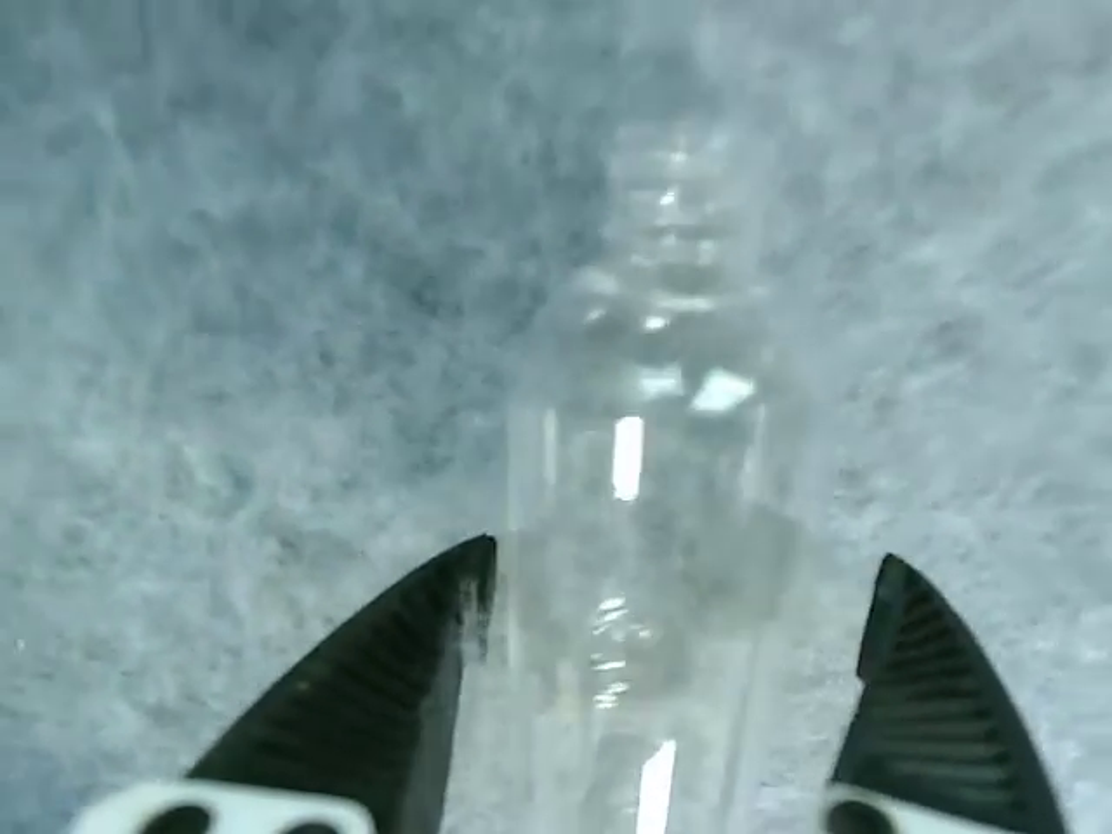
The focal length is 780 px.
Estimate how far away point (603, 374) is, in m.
0.123
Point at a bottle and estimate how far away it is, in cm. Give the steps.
Location: (654, 548)
Endpoints: (510, 470), (801, 478)
Size in pixels = √((801 - 510)² + (478 - 470)²) = 291 px
Physical size ≈ 4.8 cm
Depth = focal length · physical size / size in pixels = 780 · 4.8 / 291 = 12.9 cm
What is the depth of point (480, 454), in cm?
13.1
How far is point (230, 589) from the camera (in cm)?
14.6
